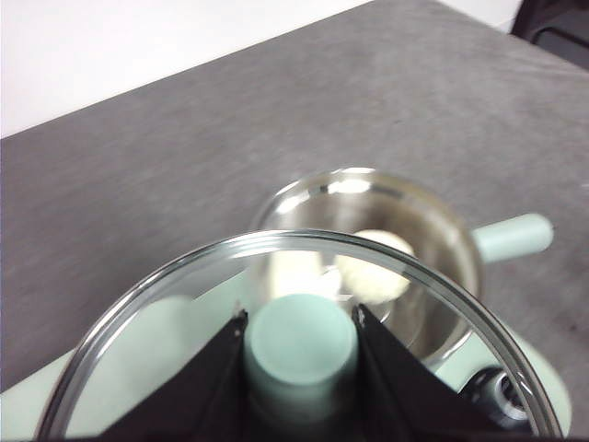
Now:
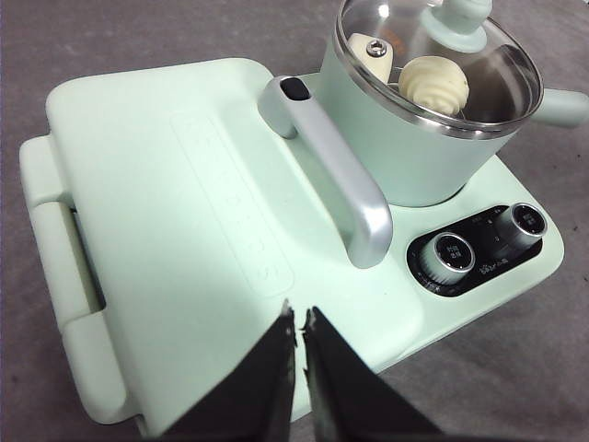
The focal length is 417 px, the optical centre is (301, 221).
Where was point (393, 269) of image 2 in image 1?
out of view
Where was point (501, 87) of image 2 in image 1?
[447, 250]
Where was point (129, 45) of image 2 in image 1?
[57, 266]
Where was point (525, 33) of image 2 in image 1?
[462, 98]
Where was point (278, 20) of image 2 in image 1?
[209, 176]
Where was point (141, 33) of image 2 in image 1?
[67, 246]
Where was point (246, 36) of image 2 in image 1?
[179, 208]
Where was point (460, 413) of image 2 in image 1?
out of view
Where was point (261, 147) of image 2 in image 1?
hidden
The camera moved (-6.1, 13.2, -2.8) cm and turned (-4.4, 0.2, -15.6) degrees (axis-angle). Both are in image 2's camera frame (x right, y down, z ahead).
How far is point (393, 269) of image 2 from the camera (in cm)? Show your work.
Same point in image 1: out of view, so can't triangulate
Depth by eye: about 25.8 cm
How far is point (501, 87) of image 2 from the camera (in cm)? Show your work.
Same point in image 1: (447, 250)
Lens distortion: small
With the camera's turn undone = (447, 250) rotated by (4.4, -0.2, 15.6) degrees = (436, 256)
Parallax in y = 256 - 87 = 169 px
Pixels from centre = 256 - 221 = 35 px
Depth = (focal length * move down - pixels from centre * move ahead) / parallax = (417 * 13.2 - 35 * (-2.8)) / 169 = (5504.4 - (-98)) / 169 = 5602.4 / 169 = 33.2 cm
